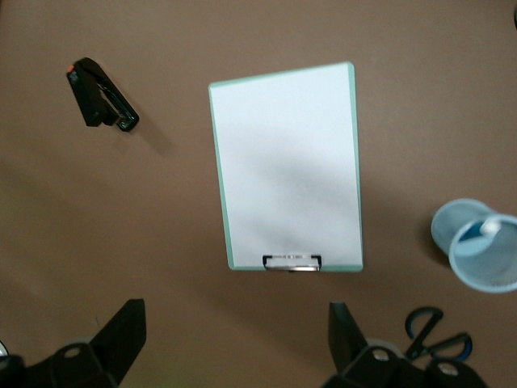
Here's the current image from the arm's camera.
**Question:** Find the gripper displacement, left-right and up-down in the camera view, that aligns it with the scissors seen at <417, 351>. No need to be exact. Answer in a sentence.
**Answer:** Correction is 255 millimeters to the right and 216 millimeters down.

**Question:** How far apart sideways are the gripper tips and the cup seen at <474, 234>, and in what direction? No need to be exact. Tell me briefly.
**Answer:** About 308 millimeters to the right, I think.

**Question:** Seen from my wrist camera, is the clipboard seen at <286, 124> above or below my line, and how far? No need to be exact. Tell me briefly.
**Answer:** Estimate: 130 millimeters up.

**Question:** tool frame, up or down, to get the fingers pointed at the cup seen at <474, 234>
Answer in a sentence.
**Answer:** To aim directly at the cup seen at <474, 234>, the end effector must shift, in its own frame, down.

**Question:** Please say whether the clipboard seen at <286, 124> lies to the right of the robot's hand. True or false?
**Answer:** true

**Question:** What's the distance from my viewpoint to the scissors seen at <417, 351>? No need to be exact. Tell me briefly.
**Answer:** Close to 478 millimeters.

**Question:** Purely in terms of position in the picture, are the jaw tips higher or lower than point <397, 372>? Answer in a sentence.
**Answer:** In the picture, the jaw tips appear higher than point <397, 372>.

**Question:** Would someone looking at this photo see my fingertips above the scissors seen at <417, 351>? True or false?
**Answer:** True.

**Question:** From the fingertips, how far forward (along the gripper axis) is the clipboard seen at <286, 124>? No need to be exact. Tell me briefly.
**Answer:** Roughly 327 millimeters ahead of the tips.

